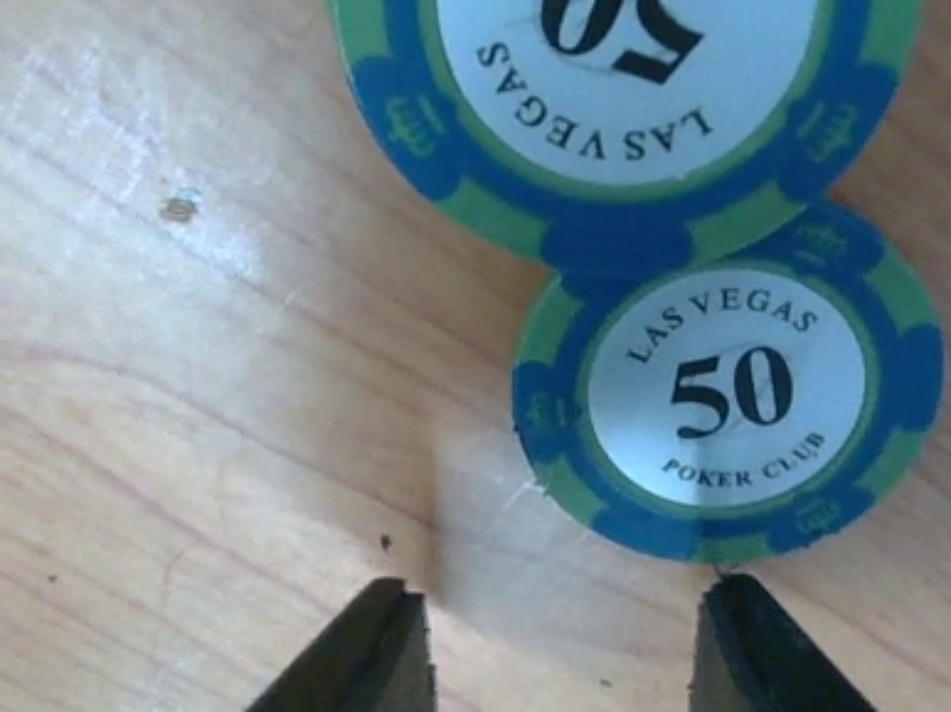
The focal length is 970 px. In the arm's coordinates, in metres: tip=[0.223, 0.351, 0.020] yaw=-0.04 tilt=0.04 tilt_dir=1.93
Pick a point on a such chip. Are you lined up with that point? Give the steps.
Such chip: at (723, 412)
Where the gripper would land: (563, 577)
Gap right in the image ≈ 0.015 m
Gap up in the image ≈ 0.022 m
Image right, in the arm's axes = (cos(yaw), sin(yaw)) = (cos(-0.04), sin(-0.04)) = (0.999, -0.040)
Image up, in the arm's axes = (-sin(yaw), cos(yaw)) = (0.040, 0.999)
Move = gap right × image right + gap up × image up = 0.015 × (0.999, -0.040) + 0.022 × (0.040, 0.999) = (0.016, 0.021) m
Target = tip + move = (0.223, 0.351) + (0.016, 0.021) = (0.239, 0.372) m
Distance to move = √(0.016² + 0.021²) = 0.026 m
Lined up (within 0.02 m)? 0.026 ≥ 0.02, so no
